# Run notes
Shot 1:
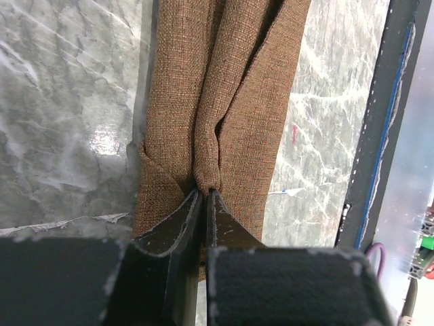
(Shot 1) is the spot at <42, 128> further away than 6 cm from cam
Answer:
Yes
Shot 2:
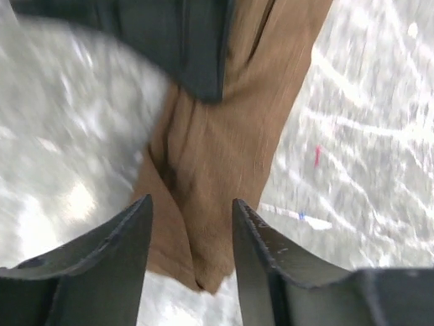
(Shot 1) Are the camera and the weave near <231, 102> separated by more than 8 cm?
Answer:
Yes
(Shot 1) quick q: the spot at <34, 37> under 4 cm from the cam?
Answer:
No
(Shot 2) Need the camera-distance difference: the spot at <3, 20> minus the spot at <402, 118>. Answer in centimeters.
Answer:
-7.4 cm
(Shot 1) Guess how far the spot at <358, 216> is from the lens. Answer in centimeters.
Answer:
34.4 cm
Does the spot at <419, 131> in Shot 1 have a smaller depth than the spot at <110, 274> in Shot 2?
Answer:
No
